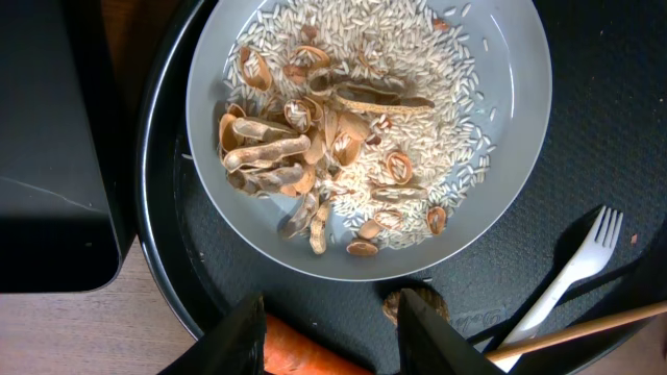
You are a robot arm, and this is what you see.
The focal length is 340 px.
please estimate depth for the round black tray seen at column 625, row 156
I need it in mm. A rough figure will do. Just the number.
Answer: 211
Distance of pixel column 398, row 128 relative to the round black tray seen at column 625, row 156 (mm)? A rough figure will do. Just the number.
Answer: 157
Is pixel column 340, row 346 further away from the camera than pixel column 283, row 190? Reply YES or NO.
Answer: YES
